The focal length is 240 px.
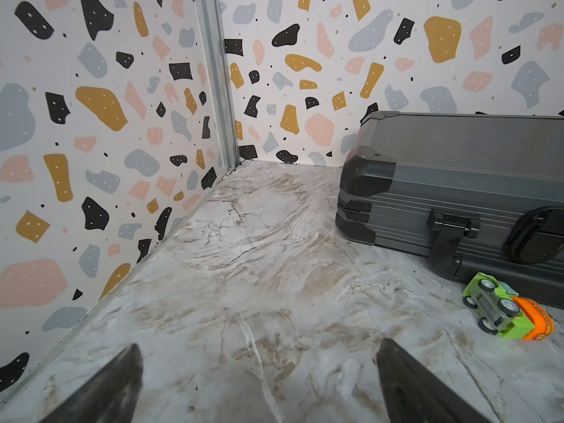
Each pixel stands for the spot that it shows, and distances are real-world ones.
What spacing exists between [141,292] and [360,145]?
0.968 feet

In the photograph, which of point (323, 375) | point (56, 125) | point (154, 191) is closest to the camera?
point (323, 375)

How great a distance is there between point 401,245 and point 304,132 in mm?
305

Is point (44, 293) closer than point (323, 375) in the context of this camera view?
No

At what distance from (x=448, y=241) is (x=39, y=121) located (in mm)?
418

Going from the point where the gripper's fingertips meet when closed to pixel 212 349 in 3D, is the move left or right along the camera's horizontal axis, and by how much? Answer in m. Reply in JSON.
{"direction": "left", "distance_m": 0.052}

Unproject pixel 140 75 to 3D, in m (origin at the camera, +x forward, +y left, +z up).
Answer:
(0.328, 0.203, 0.181)

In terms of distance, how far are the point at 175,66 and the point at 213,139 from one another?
14.8 centimetres

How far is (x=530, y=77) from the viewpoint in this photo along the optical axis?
0.382 meters

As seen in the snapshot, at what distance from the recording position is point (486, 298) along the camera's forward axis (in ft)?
0.715

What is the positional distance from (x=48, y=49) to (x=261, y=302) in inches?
12.83

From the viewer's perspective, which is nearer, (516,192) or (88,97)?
(516,192)

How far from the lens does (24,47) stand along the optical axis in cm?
20.9

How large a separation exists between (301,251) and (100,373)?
0.793ft

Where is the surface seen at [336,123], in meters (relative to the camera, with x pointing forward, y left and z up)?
(0.477, -0.102, 0.156)

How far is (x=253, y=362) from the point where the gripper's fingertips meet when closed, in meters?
0.122

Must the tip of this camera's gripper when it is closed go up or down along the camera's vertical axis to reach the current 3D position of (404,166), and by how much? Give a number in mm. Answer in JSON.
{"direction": "up", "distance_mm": 95}

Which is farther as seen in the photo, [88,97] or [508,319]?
[88,97]

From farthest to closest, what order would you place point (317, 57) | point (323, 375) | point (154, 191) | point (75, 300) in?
point (317, 57)
point (154, 191)
point (75, 300)
point (323, 375)

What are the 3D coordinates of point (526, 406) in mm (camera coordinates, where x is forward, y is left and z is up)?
(175, -166, -125)

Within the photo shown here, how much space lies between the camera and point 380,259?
284 mm

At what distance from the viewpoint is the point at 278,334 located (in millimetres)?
213

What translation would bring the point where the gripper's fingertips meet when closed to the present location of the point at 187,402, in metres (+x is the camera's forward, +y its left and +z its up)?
(0.078, 0.062, -0.082)

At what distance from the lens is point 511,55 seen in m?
0.376

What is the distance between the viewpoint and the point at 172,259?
0.288m

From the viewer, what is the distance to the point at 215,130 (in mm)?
512

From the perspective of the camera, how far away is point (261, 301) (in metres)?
0.240
